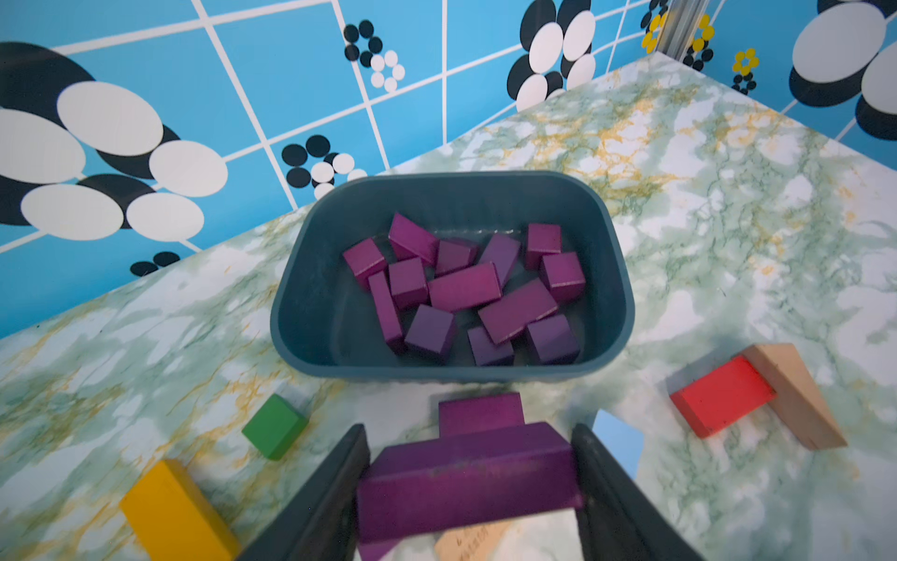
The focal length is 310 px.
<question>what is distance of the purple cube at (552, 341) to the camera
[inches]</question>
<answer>9.0 inches.</answer>
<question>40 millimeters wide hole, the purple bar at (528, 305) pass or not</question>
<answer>Yep.</answer>
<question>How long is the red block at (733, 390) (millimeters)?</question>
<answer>62 millimeters.</answer>
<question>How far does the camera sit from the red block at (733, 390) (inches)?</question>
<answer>8.6 inches.</answer>
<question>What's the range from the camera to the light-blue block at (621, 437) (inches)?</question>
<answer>7.7 inches.</answer>
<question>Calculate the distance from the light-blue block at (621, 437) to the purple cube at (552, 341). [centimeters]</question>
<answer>6.7 centimeters.</answer>
